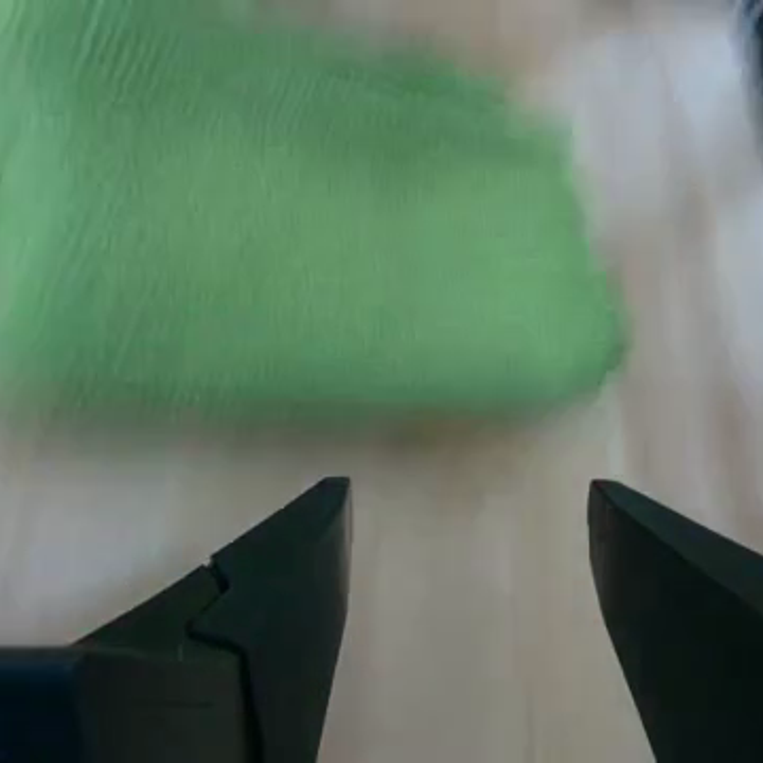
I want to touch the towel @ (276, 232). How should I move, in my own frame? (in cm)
Left 4.3 cm, up 3.3 cm, forward 7.8 cm.
